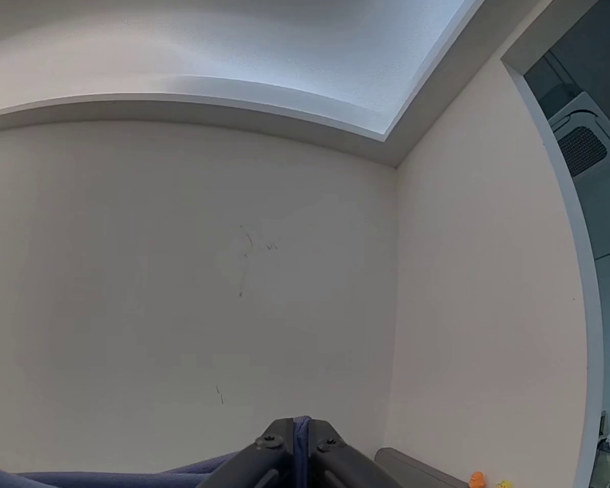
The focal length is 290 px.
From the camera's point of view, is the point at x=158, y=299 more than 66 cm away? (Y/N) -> Y.
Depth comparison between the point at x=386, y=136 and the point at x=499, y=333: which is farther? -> The point at x=386, y=136 is deeper.
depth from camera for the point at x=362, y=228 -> I'd estimate 135 cm.
